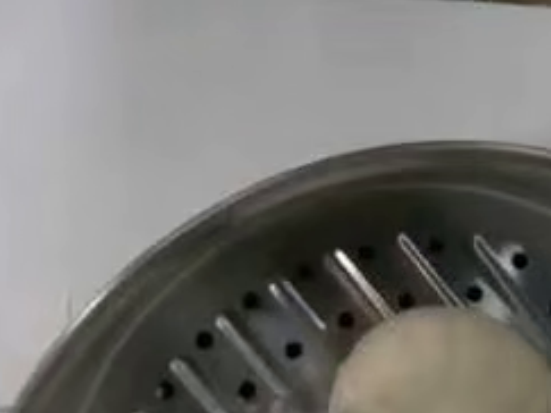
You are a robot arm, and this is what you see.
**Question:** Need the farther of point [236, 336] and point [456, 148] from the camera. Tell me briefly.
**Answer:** My answer is point [236, 336].

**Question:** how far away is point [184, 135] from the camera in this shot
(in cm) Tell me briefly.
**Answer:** 43.7 cm from the camera.

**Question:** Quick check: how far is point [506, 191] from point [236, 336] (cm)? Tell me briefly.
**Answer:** Close to 11.5 cm.

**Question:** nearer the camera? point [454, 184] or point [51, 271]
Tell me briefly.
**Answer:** Point [454, 184] is in front.

